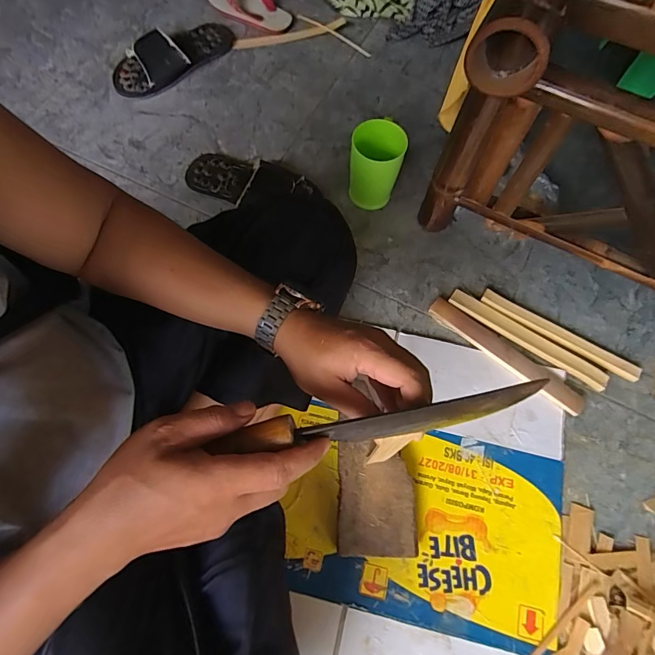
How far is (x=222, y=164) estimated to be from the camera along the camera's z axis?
2.587ft

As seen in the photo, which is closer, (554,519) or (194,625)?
(194,625)

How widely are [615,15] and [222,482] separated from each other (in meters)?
0.62

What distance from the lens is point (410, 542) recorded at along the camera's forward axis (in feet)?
1.79

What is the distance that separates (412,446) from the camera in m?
0.62

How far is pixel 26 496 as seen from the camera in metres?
0.32

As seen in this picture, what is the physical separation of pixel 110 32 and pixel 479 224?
36.02 inches

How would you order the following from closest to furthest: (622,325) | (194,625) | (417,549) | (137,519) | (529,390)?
(137,519) → (529,390) → (194,625) → (417,549) → (622,325)

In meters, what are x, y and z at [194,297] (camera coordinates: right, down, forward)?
(-0.125, -0.028, 0.384)

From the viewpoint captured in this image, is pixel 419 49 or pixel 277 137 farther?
pixel 419 49

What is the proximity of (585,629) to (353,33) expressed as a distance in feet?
3.93

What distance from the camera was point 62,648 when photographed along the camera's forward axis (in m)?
0.37

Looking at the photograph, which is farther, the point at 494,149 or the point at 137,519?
the point at 494,149

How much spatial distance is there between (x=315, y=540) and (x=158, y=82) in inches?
36.03

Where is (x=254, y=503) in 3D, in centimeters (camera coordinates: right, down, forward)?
(-5.1, 12.1, 28.0)

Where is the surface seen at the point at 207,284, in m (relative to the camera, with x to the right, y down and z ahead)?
(-0.110, -0.040, 0.376)

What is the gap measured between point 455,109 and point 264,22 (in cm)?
57.0

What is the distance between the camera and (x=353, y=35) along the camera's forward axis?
968 millimetres

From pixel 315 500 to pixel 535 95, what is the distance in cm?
59.1

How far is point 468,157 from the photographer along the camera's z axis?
0.60 m

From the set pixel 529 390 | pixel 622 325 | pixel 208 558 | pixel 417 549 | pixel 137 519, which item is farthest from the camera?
pixel 622 325

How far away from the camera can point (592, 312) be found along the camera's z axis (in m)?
0.72

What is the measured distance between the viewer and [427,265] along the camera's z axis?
73.8cm
